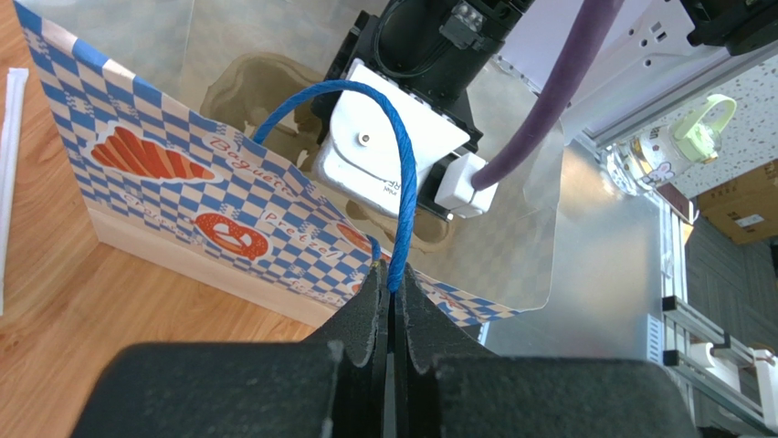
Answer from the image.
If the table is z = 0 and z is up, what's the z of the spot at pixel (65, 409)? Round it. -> 0 centimetres.
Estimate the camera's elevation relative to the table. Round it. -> 43 centimetres.
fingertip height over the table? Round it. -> 30 centimetres.
